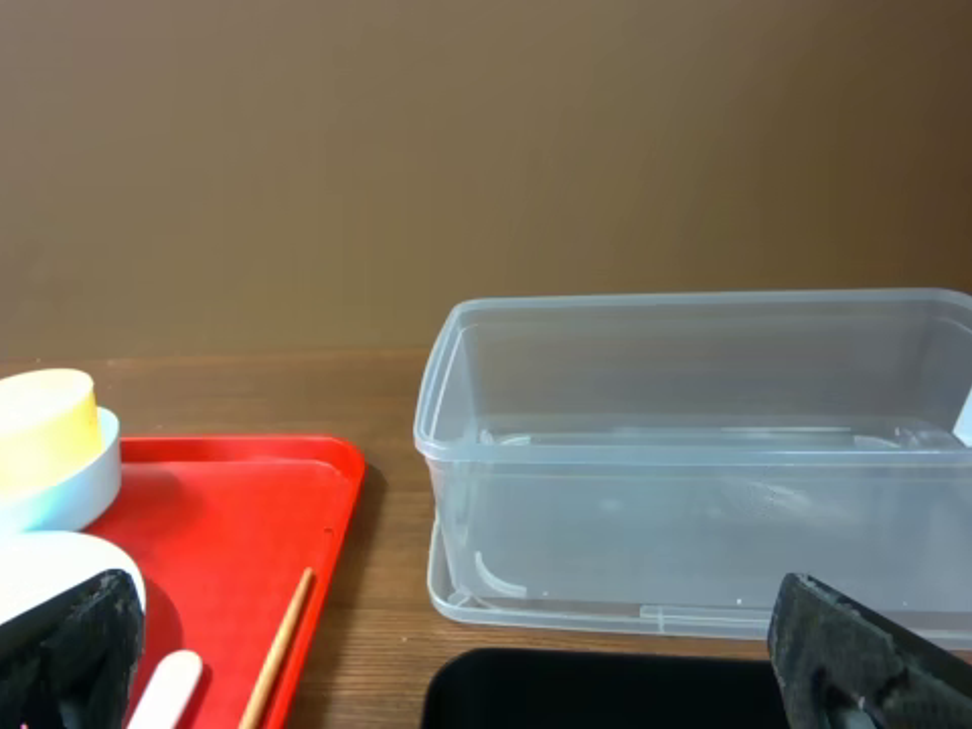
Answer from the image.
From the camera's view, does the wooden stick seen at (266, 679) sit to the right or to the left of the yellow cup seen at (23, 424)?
right

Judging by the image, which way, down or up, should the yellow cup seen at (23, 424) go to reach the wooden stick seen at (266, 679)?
down

